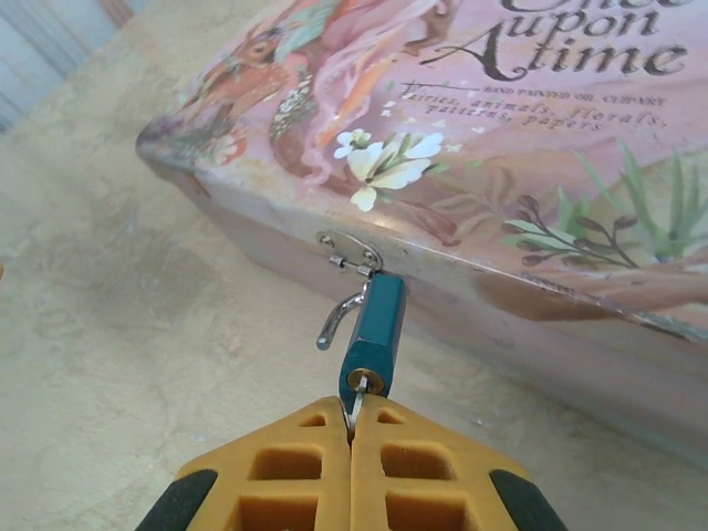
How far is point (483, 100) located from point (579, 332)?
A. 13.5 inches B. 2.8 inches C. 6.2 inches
B.
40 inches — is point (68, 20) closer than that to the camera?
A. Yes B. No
A.
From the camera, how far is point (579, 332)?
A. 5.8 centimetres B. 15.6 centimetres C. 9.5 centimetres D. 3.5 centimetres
C.
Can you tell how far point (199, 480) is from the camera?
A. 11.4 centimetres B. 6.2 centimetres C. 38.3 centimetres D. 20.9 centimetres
B.
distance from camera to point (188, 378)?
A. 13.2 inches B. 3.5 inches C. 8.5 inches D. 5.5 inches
C.
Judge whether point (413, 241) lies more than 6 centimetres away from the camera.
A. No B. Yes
B.
